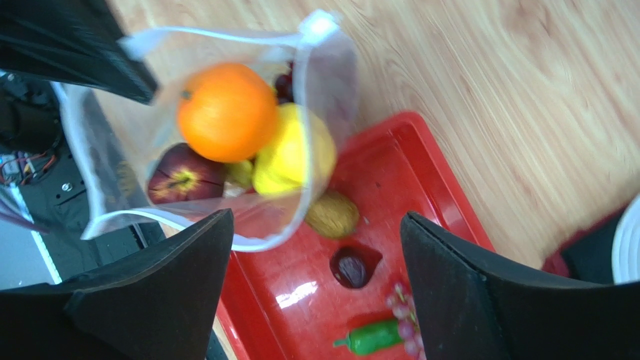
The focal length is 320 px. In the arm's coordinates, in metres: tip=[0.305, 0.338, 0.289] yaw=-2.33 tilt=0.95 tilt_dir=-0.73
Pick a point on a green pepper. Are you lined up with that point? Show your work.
Green pepper: at (372, 337)
Going straight down, the gripper lands at: (325, 207)
Offset right in the image ~ 0.054 m
Offset up in the image ~ -0.151 m
Image right, in the arm's axes = (cos(yaw), sin(yaw)) = (cos(-2.33), sin(-2.33)) = (-0.688, -0.725)
Image up, in the arm's axes = (-sin(yaw), cos(yaw)) = (0.725, -0.688)
Move = offset right * image right + offset up * image up = 0.054 * (-0.688, -0.725) + (-0.151) * (0.725, -0.688) = (-0.147, 0.065) m
Goal = tip + move = (0.305, 0.338) + (-0.147, 0.065) = (0.158, 0.403) m
Length of the move = sqrt((-0.147)**2 + 0.065**2) = 0.161 m
Lined up (within 0.02 m)? 0.161 >= 0.02, so no
